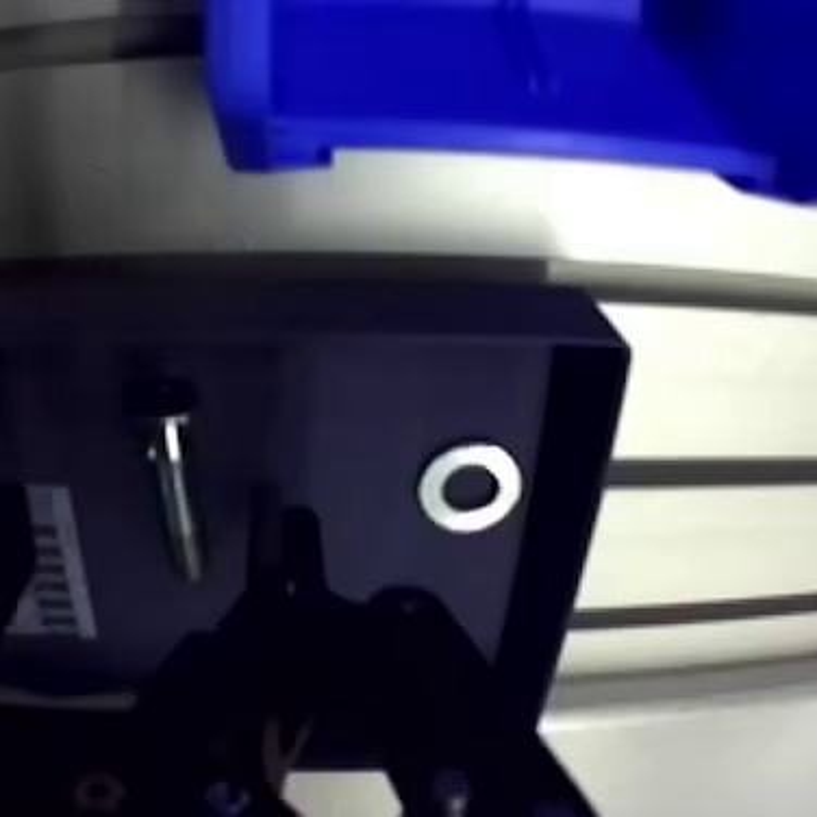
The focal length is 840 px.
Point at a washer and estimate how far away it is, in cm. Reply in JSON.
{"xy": [474, 455], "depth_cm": 18.2}
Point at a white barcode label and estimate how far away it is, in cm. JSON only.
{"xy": [55, 605], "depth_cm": 21.0}
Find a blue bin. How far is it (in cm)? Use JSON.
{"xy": [815, 98], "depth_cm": 10.6}
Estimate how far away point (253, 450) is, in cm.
18.6
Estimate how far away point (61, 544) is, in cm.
20.0
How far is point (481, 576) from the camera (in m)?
0.203
